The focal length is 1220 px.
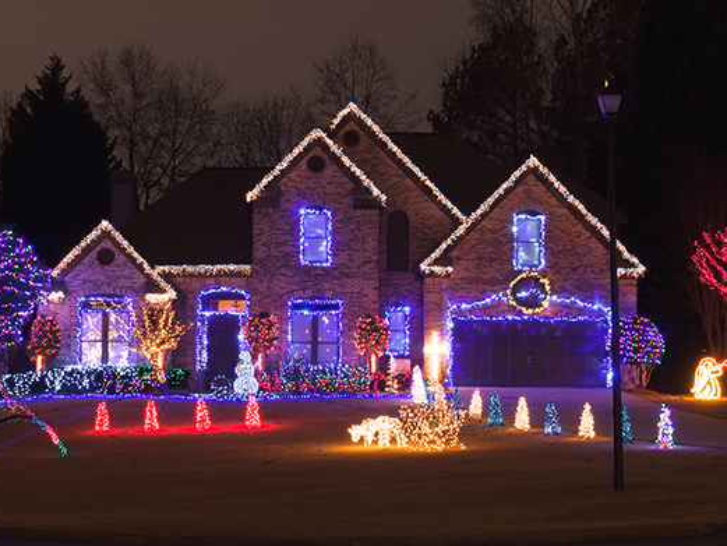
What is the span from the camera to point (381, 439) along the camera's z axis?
21.7 meters

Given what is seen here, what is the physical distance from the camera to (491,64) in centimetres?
5792

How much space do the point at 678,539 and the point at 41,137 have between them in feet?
176

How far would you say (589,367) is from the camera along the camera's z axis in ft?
129

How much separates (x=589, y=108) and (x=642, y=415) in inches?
1151

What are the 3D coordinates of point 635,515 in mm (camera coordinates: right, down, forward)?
(2977, 2657, 13263)

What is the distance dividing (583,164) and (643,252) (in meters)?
11.0

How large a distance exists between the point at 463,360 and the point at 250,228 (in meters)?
8.92

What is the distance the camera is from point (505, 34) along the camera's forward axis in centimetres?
5735

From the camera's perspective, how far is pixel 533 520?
42.8 feet

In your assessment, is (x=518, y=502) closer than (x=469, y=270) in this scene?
Yes

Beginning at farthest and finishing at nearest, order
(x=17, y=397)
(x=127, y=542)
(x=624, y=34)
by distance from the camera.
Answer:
1. (x=624, y=34)
2. (x=17, y=397)
3. (x=127, y=542)

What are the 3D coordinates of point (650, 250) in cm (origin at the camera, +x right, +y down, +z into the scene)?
(1097, -85, 4625)

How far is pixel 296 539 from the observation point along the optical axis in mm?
12175

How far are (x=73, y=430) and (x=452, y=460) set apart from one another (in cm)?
1002

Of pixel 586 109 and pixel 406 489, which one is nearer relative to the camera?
pixel 406 489

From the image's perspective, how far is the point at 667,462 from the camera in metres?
18.4

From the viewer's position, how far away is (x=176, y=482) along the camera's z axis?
1671 centimetres

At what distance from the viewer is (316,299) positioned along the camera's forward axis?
3971cm

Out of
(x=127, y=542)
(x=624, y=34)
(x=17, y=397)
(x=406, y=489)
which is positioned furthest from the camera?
(x=624, y=34)

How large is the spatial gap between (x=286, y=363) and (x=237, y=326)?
3.44m

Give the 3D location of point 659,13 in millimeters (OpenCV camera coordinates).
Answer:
(11936, -10473, 48896)
